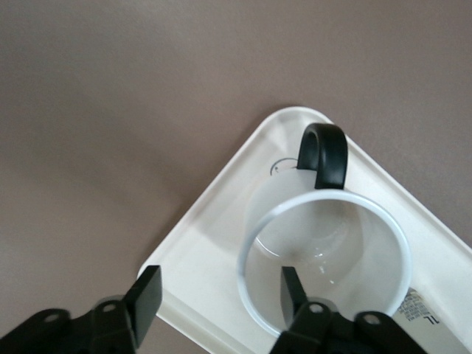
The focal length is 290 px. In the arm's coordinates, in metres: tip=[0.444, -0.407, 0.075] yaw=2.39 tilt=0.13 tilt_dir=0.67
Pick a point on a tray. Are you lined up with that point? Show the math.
Tray: at (197, 254)
Going straight down, the gripper lands at: (227, 234)
Error right in the image ≈ -0.027 m
Error up in the image ≈ -0.020 m
Image right, in the arm's axes = (cos(yaw), sin(yaw)) = (cos(2.39), sin(2.39)) = (-0.731, 0.683)
Image up, in the arm's axes = (-sin(yaw), cos(yaw)) = (-0.683, -0.731)
Move = error right × image right + error up × image up = -0.027 × (-0.731, 0.683) + (-0.020) × (-0.683, -0.731) = (0.033, -0.004) m
Target = tip + move = (0.444, -0.407) + (0.033, -0.004) = (0.477, -0.411) m
Length of the move = √(0.033² + (-0.004)²) = 0.033 m
Lined up (within 0.02 m)? 0.033 ≥ 0.02, so no
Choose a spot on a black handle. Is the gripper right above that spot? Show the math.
Black handle: at (323, 145)
Going straight down, the gripper lands at: (227, 234)
Error right in the image ≈ 0.056 m
Error up in the image ≈ 0.080 m
Image right, in the arm's axes = (cos(yaw), sin(yaw)) = (cos(2.39), sin(2.39)) = (-0.731, 0.683)
Image up, in the arm's axes = (-sin(yaw), cos(yaw)) = (-0.683, -0.731)
Move = error right × image right + error up × image up = 0.056 × (-0.731, 0.683) + 0.080 × (-0.683, -0.731) = (-0.096, -0.020) m
Target = tip + move = (0.444, -0.407) + (-0.096, -0.020) = (0.348, -0.427) m
Length of the move = √((-0.096)² + (-0.020)²) = 0.098 m
Lined up (within 0.02 m)? 0.098 ≥ 0.02, so no
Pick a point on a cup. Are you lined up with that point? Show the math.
Cup: at (346, 248)
Going straight down, the gripper lands at: (227, 234)
Error right in the image ≈ 0.097 m
Error up in the image ≈ -0.010 m
Image right, in the arm's axes = (cos(yaw), sin(yaw)) = (cos(2.39), sin(2.39)) = (-0.731, 0.683)
Image up, in the arm's axes = (-sin(yaw), cos(yaw)) = (-0.683, -0.731)
Move = error right × image right + error up × image up = 0.097 × (-0.731, 0.683) + (-0.010) × (-0.683, -0.731) = (-0.064, 0.074) m
Target = tip + move = (0.444, -0.407) + (-0.064, 0.074) = (0.380, -0.333) m
Length of the move = √((-0.064)² + 0.074²) = 0.098 m
Lined up (within 0.02 m)? 0.098 ≥ 0.02, so no
